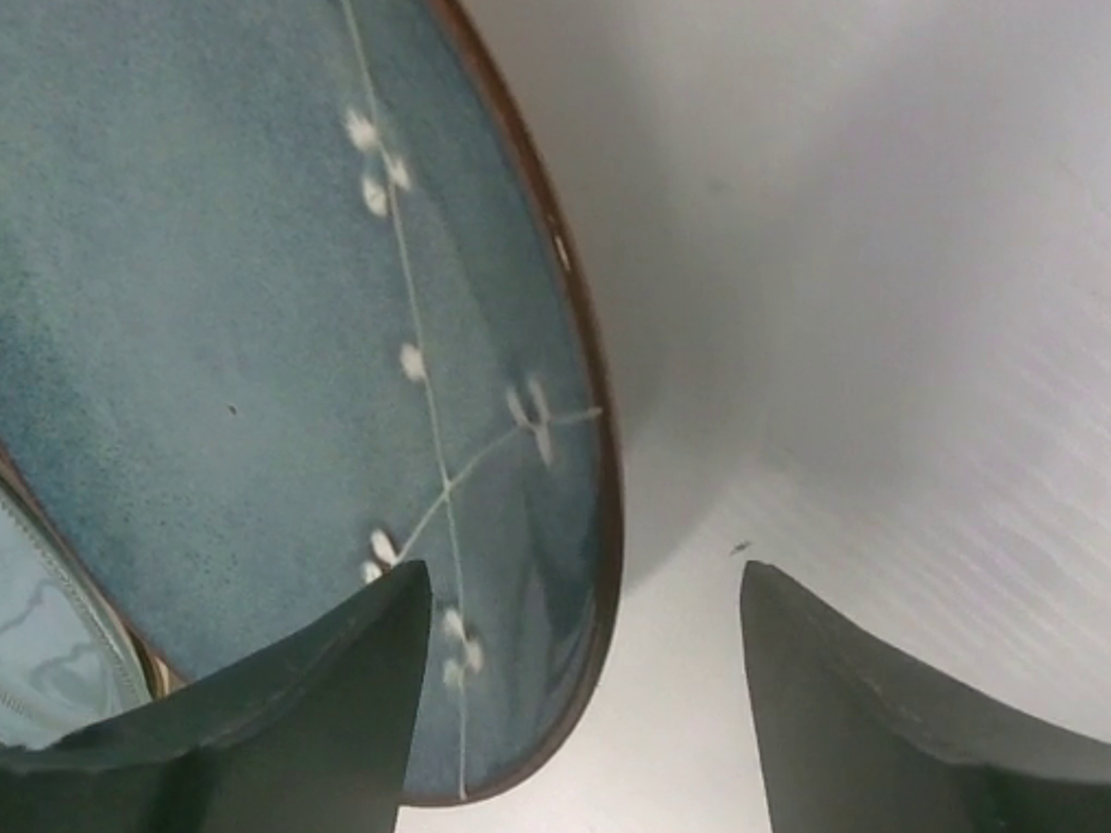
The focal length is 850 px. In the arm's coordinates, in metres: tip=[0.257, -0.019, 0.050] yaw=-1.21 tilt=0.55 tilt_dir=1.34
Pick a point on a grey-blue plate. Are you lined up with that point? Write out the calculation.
Grey-blue plate: at (232, 234)
Where the gripper would land: (671, 469)
Offset right in the picture ≈ -0.087 m
Offset up in the picture ≈ 0.045 m
Picture right, in the arm's axes = (cos(yaw), sin(yaw)) = (cos(-1.21), sin(-1.21)) = (0.353, -0.936)
Picture up, in the arm's axes = (-sin(yaw), cos(yaw)) = (0.936, 0.353)
Move = offset right × picture right + offset up × picture up = -0.087 × (0.353, -0.936) + 0.045 × (0.936, 0.353) = (0.011, 0.097) m
Goal = tip + move = (0.257, -0.019) + (0.011, 0.097) = (0.268, 0.078) m
Distance to move = √(0.011² + 0.097²) = 0.098 m
Lined up (within 0.02 m)? 0.098 ≥ 0.02, so no
